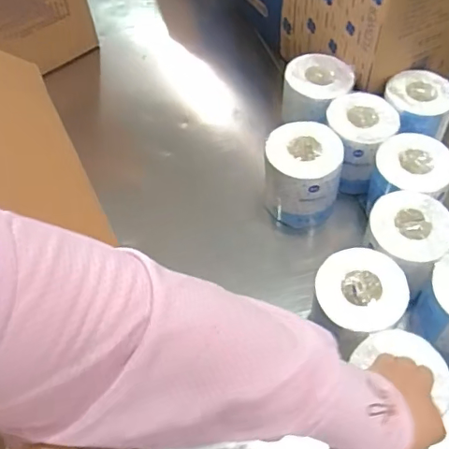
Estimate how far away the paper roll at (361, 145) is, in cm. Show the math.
Opposite edges: (361, 91), (361, 194)
True size ≈ 14.9 cm
Size in the image = 194 − 91 = 103 px
Focal length ≈ 530 px
Depth = focal length × true size / size in the image = 530 × 14.9 / 103 = 76.7 cm
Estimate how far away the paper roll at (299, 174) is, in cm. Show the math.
Opposite edges: (303, 121), (303, 229)
True size ≈ 15.0 cm
Size in the image = 229 − 121 = 108 px
Depth = focal length × true size / size in the image = 530 × 15.0 / 108 = 73.6 cm
